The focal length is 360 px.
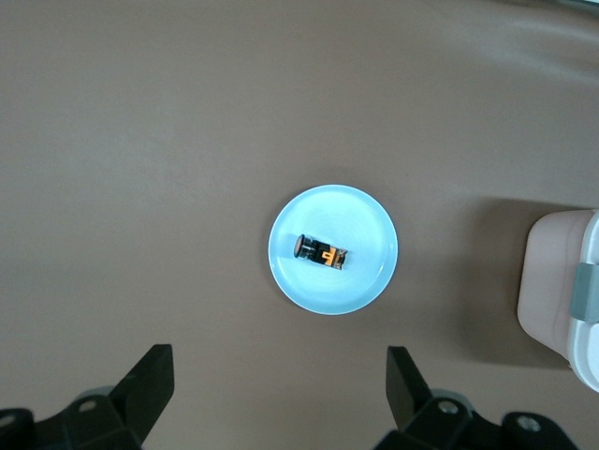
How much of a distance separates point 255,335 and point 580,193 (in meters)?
0.542

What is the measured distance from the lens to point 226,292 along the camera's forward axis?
528 mm

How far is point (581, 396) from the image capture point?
574mm

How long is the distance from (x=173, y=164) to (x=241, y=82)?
15.1 cm

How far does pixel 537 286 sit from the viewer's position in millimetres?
504

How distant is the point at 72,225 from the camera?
1.665 feet

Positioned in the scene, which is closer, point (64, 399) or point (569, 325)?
point (569, 325)

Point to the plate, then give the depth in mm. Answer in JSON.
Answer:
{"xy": [360, 281], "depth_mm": 535}

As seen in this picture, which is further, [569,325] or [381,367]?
[381,367]

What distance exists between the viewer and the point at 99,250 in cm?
51.2

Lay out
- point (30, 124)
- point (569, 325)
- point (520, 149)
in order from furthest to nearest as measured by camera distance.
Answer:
point (520, 149) → point (30, 124) → point (569, 325)

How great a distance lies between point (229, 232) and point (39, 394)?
1.175 feet

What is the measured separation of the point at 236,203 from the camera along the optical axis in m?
0.522

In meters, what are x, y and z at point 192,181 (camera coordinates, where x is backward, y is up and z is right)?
(-0.516, 0.068, -0.157)

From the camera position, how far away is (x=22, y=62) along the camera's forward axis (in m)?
0.492

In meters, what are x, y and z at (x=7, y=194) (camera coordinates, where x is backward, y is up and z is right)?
(-0.499, 0.048, -0.410)

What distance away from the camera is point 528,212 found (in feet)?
1.811

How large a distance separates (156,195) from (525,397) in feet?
2.112
